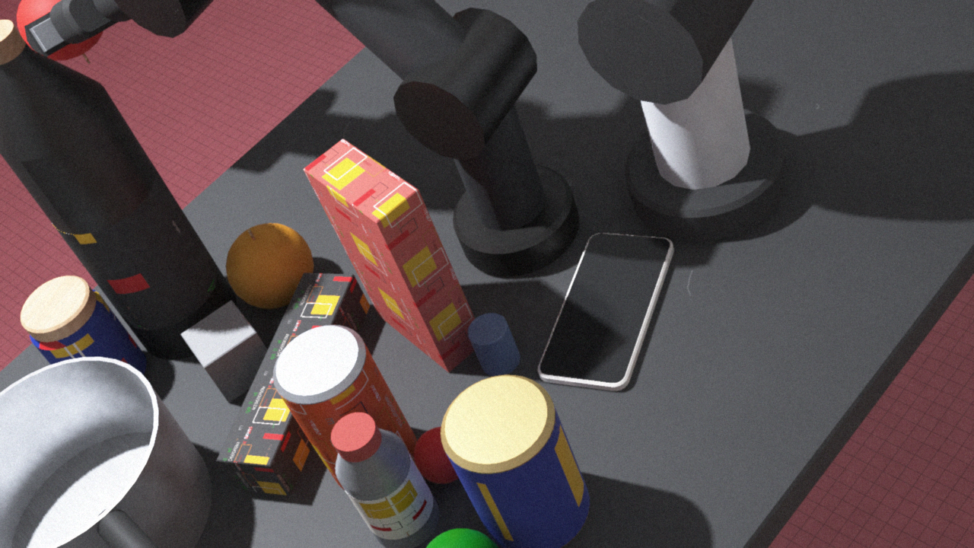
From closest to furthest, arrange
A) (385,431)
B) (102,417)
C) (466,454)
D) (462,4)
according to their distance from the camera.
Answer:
(466,454), (385,431), (102,417), (462,4)

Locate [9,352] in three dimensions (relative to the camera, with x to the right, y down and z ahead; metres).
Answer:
(-0.962, 0.159, 2.597)

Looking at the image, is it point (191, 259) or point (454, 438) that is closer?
point (454, 438)

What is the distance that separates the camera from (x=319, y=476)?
3.123ft

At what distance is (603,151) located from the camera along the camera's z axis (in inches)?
43.34

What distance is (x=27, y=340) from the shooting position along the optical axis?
8.555ft

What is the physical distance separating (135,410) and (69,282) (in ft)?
0.379

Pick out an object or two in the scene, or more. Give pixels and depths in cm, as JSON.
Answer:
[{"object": "can", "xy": [516, 463], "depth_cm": 77.9}, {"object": "cube", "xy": [227, 349], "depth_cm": 99.7}]

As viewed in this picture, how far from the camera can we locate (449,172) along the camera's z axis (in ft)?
3.732

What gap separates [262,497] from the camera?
95.3cm

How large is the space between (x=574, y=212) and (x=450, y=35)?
0.194 m

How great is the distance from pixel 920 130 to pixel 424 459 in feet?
1.546

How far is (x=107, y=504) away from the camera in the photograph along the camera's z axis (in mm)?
984

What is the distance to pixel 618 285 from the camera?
0.985m

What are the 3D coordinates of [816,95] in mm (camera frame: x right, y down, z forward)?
(275, -149, 1076)

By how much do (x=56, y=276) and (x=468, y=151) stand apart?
6.545ft

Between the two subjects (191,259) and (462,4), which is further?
(462,4)

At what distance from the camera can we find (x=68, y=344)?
0.999 m
